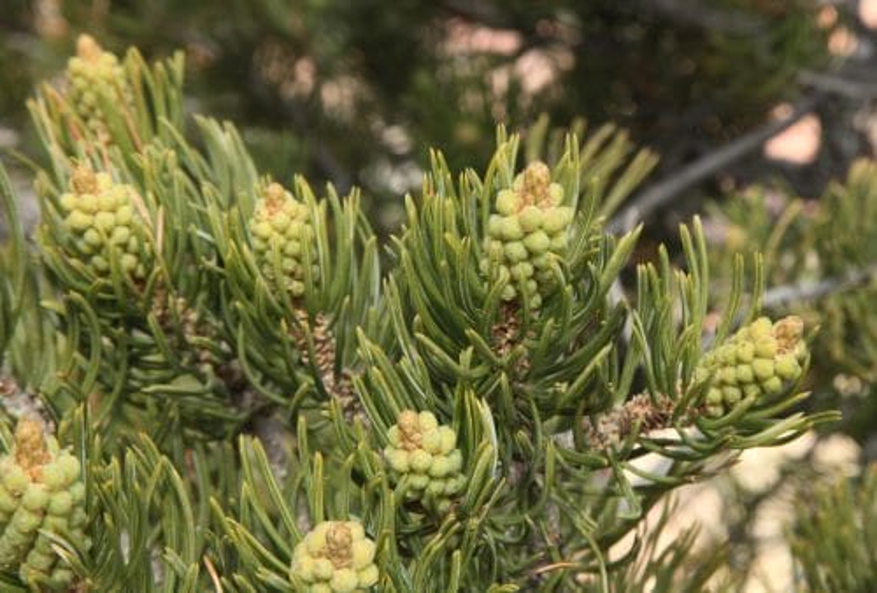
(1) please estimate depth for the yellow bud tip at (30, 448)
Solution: 13.5 inches.
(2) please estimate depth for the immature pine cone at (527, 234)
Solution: 14.1 inches.
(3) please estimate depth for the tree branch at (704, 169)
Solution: 28.6 inches.
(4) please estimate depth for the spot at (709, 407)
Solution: 14.8 inches.
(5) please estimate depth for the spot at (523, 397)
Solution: 14.9 inches.
